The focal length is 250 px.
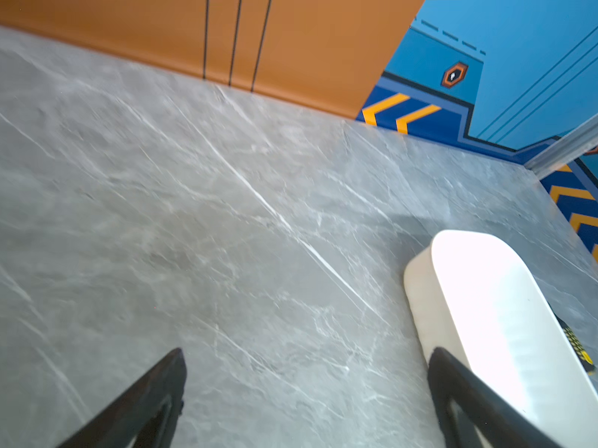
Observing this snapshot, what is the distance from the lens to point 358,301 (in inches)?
10.93

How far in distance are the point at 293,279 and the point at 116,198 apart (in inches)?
7.29

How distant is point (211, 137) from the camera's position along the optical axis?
0.323 m

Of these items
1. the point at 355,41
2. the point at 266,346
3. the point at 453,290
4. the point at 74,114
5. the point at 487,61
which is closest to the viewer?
the point at 266,346

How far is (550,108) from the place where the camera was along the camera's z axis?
508 millimetres

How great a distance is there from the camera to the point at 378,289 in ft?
0.962

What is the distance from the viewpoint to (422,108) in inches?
18.72

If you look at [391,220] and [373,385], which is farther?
[391,220]

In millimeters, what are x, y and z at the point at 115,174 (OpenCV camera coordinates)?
(-181, -47, 260)

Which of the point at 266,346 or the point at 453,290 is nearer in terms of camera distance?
the point at 266,346

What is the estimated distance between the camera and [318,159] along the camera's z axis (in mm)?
370

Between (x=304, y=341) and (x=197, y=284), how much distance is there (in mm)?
111

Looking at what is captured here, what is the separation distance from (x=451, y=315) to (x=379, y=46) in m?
0.376

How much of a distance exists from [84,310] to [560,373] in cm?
47.5

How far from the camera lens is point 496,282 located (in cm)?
33.2

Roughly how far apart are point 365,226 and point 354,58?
0.258 m

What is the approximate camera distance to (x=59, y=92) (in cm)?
28.5

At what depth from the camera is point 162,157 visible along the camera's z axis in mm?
287

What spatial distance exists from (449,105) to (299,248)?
43.1 centimetres

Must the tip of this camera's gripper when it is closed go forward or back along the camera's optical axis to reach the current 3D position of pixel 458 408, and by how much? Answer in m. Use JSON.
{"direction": "back", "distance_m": 0.017}

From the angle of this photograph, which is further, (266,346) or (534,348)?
(534,348)

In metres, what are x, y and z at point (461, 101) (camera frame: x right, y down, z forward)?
(0.321, -0.227, 0.473)

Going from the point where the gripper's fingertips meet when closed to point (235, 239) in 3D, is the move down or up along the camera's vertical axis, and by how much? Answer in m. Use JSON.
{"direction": "up", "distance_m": 0.034}

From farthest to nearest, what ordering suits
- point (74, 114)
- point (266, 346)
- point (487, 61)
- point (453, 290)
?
1. point (487, 61)
2. point (453, 290)
3. point (74, 114)
4. point (266, 346)

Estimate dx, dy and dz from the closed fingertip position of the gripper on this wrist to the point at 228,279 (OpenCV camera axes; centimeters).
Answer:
(-7.3, 0.1, 15.0)

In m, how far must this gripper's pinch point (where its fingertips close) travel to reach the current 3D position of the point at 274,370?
0.145

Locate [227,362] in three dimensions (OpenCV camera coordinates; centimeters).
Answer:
(-5.9, 10.7, 21.3)
